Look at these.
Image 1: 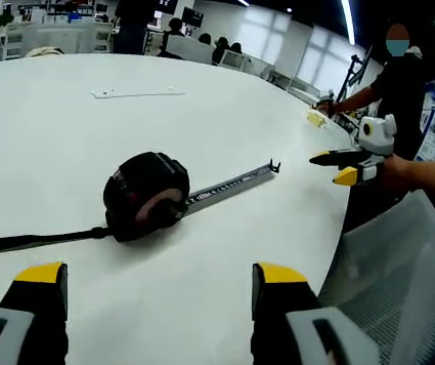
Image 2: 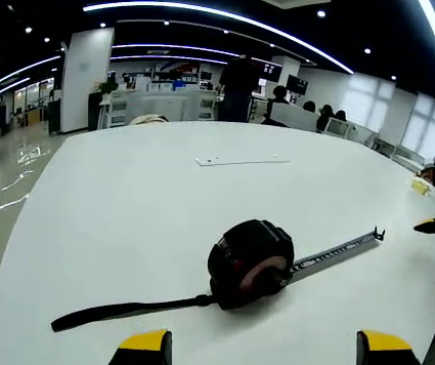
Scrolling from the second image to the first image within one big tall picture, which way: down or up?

down

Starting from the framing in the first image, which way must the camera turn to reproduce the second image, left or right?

left

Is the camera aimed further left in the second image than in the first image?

yes

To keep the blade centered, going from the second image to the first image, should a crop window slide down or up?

up

